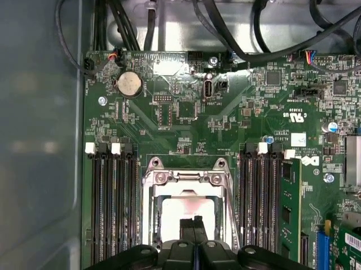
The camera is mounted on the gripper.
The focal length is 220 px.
Question: The spot at 208,173 and the spot at 47,9: which is further from the camera?
Answer: the spot at 208,173

Question: So is the cpu cover at 187,179 further from the camera than 10 centimeters, would you say? True or false?
Answer: true

Question: Tell me if the spot at 108,86 is nearer to the camera than 30 centimeters. True or false?
Answer: true

Question: How far from the camera would you say the spot at 119,74 is?
Answer: ~19.1 centimeters

Question: Tell me the distance from the viewpoint to the spot at 185,179.
Answer: ~18.5 centimeters

Question: What distance is there between the spot at 95,148 and the spot at 185,179?
Answer: ~7.7 centimeters

Question: For this image, determine the depth of the spot at 95,148.
Answer: ~17.7 centimeters

